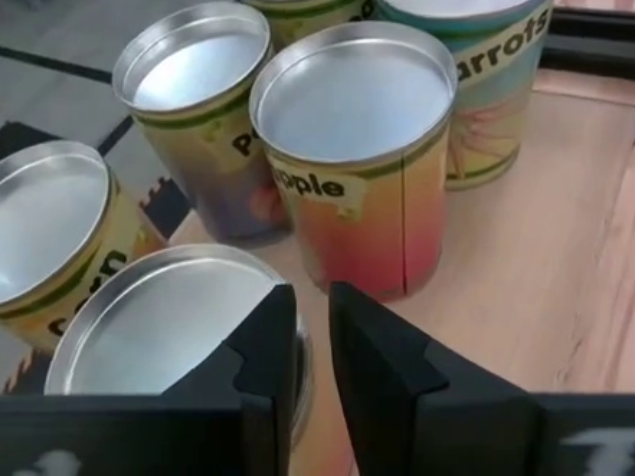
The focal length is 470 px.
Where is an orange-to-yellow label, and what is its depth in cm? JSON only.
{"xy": [360, 229], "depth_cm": 16.0}
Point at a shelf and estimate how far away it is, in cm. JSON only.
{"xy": [550, 160], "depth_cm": 22.4}
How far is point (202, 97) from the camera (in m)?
0.166
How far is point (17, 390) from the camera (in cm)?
135.6
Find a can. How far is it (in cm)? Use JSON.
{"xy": [161, 325], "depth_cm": 13.2}
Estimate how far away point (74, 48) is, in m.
2.422
